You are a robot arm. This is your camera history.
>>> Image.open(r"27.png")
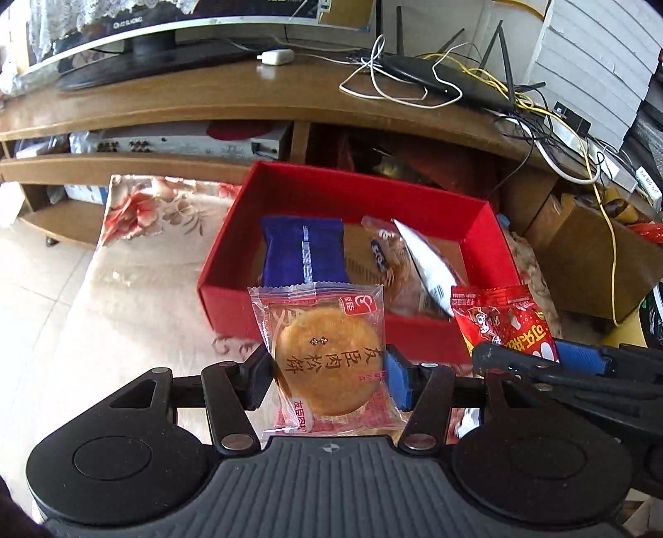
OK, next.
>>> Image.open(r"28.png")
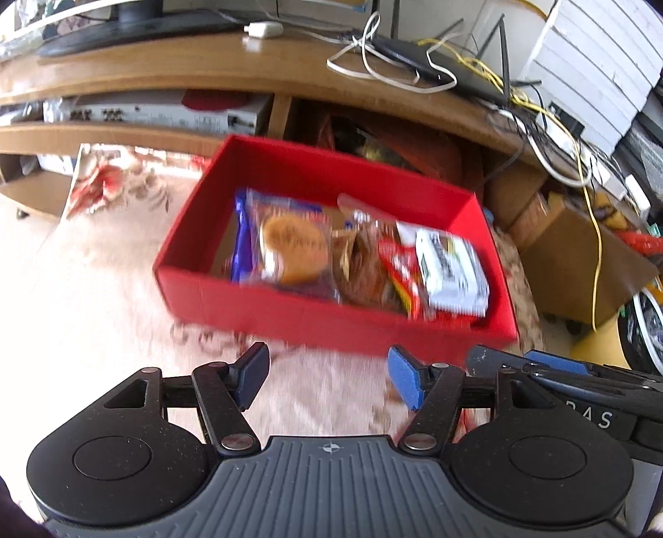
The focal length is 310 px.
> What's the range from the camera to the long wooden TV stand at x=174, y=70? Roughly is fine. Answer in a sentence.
Looking through the camera, the long wooden TV stand at x=174, y=70 is about 236 millimeters away.
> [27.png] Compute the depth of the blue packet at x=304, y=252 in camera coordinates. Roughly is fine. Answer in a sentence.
The z-distance from the camera to the blue packet at x=304, y=252 is 261 millimeters.
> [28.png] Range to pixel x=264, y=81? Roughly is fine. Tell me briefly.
Pixel x=264, y=81 lies at roughly 256 millimeters from the camera.
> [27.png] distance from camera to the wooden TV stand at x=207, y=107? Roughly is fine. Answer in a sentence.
The distance between the lens and the wooden TV stand at x=207, y=107 is 282 millimeters.
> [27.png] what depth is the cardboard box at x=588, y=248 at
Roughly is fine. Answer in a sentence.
The image puts the cardboard box at x=588, y=248 at a depth of 386 millimeters.
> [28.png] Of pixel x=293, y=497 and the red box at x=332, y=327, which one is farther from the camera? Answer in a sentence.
Between the red box at x=332, y=327 and pixel x=293, y=497, the one lying at greater depth is the red box at x=332, y=327.
